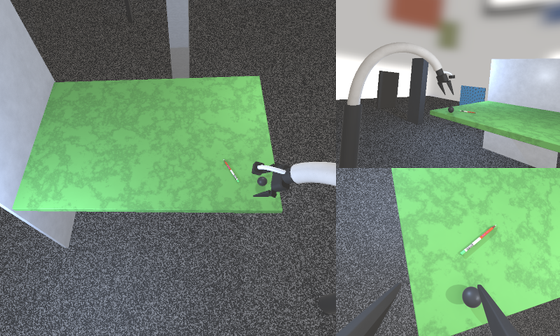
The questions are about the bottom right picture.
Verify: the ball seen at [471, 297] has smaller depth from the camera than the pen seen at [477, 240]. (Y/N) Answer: Y.
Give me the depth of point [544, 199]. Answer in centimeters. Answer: Approximately 29.9cm.
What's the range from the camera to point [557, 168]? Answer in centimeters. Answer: The camera is 33.2cm from point [557, 168].
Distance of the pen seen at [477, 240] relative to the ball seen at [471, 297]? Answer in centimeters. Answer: Roughly 12.9cm.
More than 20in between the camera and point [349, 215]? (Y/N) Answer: Y.
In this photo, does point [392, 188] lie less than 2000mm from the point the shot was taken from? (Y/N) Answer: Y.
